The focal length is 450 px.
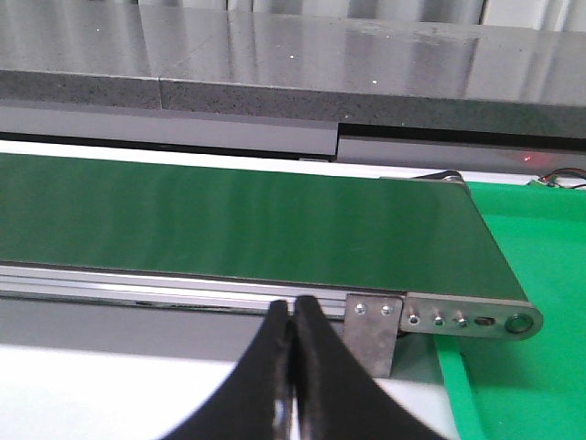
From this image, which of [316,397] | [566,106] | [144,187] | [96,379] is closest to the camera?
[316,397]

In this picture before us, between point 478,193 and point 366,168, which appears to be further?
point 366,168

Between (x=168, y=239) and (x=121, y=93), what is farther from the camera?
(x=121, y=93)

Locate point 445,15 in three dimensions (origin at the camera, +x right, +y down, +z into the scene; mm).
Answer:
(361, -450, 1055)

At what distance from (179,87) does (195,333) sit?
1.057 ft

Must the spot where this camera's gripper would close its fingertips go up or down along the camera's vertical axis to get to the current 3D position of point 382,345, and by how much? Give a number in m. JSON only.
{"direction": "down", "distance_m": 0.054}

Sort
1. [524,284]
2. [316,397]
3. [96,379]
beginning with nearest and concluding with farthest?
[316,397]
[96,379]
[524,284]

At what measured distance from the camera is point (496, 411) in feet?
0.924

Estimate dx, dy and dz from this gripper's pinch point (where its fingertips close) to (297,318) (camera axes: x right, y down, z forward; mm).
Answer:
(-1, -8, -17)

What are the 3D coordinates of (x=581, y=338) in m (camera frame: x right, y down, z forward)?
(0.216, 0.096, 0.337)

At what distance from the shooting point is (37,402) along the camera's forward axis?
27.5 centimetres

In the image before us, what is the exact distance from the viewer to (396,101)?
53.1 centimetres

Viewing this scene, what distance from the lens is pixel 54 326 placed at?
31.8 centimetres

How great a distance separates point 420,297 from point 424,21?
965mm

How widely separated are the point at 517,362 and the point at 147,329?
26.0 cm

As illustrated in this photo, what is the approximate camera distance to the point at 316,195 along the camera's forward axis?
365 mm

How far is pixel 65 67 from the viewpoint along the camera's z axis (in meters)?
0.556

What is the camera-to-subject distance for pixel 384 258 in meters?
0.296

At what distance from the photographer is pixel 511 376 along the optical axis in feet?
1.000

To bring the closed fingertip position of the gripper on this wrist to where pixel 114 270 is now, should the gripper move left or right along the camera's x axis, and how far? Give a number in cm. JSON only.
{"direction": "left", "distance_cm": 11.0}

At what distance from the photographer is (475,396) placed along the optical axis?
0.952 feet

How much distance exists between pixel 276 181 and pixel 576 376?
0.256 meters

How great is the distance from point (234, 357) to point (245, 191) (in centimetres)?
12.9

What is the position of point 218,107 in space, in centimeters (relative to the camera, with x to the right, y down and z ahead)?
(-8.7, -12.3, 54.7)

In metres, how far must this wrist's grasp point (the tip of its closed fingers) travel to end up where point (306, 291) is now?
0.157

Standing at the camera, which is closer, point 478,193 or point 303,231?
point 303,231

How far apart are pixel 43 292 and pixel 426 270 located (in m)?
0.241
